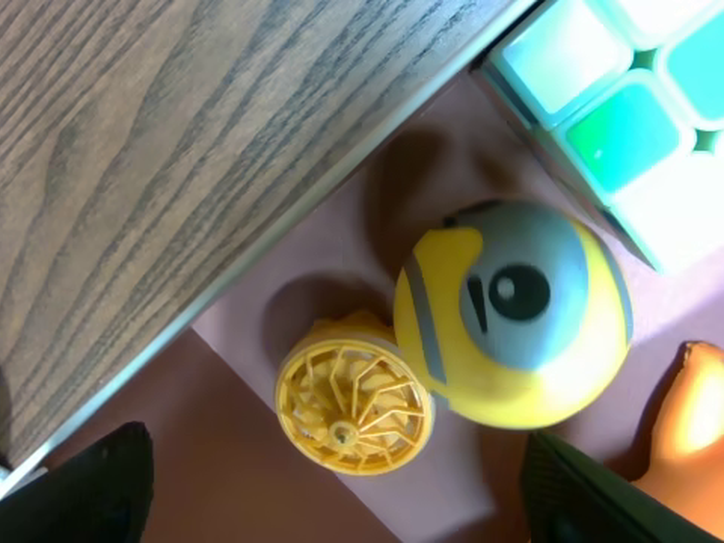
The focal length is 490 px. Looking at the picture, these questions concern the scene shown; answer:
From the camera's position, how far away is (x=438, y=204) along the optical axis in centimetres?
15.5

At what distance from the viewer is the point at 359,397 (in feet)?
0.49

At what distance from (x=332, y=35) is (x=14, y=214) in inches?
5.40

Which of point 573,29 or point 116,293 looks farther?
point 116,293

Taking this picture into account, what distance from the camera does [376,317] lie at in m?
0.17

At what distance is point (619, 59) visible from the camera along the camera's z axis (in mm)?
86

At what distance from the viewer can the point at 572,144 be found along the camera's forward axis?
9.2 cm

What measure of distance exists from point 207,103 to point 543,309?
120 millimetres

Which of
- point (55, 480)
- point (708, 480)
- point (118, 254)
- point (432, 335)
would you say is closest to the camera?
point (55, 480)

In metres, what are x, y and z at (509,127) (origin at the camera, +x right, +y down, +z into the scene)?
(0.043, -0.042, 0.146)

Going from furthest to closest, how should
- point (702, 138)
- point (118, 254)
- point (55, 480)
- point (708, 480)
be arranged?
1. point (118, 254)
2. point (708, 480)
3. point (702, 138)
4. point (55, 480)

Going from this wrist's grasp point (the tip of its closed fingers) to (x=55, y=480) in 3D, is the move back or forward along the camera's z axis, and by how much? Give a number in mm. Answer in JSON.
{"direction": "back", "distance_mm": 28}

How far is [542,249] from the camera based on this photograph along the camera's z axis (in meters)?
0.10

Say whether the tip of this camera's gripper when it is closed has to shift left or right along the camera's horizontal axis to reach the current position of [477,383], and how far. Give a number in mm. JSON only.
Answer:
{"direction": "right", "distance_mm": 30}

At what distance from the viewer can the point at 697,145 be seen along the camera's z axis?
3.50 inches

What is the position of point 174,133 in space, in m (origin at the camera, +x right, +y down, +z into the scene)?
(-0.063, -0.046, 0.161)

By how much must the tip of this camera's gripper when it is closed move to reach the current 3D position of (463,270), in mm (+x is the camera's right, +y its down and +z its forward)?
(27, -34, 13)

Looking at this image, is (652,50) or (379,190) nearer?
(652,50)

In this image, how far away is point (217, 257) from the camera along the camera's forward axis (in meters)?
0.17

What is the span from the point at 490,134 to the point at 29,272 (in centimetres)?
17.9

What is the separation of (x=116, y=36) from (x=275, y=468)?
16.7 cm

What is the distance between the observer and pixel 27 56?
160 millimetres

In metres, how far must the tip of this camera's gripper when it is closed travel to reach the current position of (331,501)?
0.12

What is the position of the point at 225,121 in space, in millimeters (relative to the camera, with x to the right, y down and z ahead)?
(-44, -49, 157)

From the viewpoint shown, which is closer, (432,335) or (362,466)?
(432,335)

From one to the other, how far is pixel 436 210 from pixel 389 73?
0.04 meters

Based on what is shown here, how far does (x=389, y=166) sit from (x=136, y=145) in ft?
0.28
